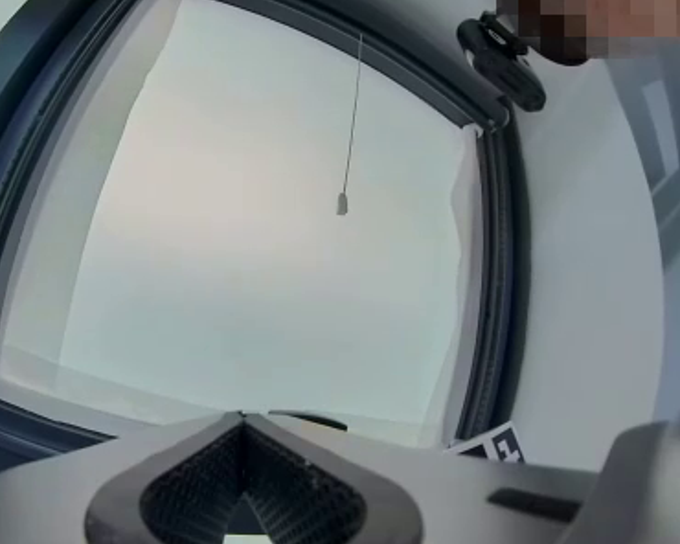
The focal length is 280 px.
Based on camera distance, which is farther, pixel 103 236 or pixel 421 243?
pixel 421 243

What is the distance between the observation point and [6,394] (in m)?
0.147

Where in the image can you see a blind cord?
(342, 204)

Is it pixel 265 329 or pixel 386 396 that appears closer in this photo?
pixel 265 329

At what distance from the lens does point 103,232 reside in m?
0.258

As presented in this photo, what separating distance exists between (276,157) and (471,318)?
47.3 cm

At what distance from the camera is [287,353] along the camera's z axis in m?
0.377

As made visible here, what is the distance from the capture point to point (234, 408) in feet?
1.085

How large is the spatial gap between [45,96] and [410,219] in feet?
1.903

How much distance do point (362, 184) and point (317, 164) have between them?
87mm

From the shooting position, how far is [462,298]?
576mm

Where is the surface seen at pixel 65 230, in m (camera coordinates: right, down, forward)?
(-0.331, -0.055, 0.229)

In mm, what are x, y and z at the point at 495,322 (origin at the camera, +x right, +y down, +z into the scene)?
(301, 93, 539)

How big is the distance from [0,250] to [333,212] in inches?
17.82

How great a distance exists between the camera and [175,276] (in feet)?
0.999

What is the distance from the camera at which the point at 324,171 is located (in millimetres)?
435

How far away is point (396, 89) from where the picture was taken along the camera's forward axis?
556mm

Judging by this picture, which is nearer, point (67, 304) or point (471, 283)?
point (67, 304)
